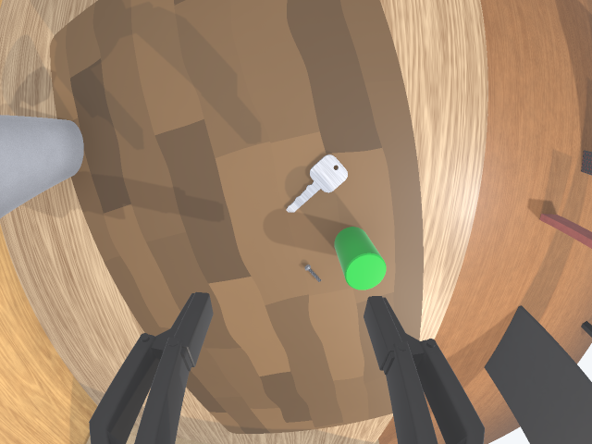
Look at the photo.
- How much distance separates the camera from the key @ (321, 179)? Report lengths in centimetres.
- 19.7 centimetres
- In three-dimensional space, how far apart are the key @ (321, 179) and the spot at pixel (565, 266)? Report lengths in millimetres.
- 2016 millimetres
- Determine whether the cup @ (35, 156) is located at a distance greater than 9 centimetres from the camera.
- yes
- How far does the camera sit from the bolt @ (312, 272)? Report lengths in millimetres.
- 225 millimetres
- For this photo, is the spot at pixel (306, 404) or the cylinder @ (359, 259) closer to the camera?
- the cylinder @ (359, 259)
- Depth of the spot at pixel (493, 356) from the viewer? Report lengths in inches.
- 47.9 inches
